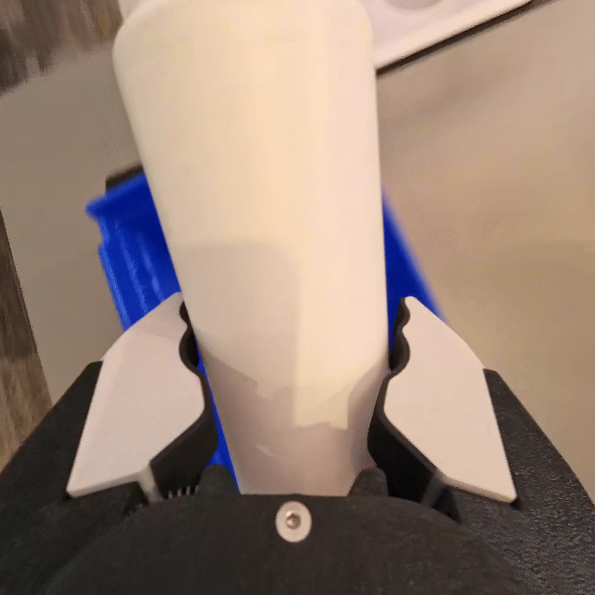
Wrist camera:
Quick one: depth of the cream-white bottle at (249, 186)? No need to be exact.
The cream-white bottle at (249, 186) sits about 7 centimetres away.
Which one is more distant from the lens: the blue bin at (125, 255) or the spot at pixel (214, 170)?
The blue bin at (125, 255) is more distant.
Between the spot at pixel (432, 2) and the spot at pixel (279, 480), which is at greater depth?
The spot at pixel (432, 2), by depth.
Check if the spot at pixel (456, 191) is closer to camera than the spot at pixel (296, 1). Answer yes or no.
No.
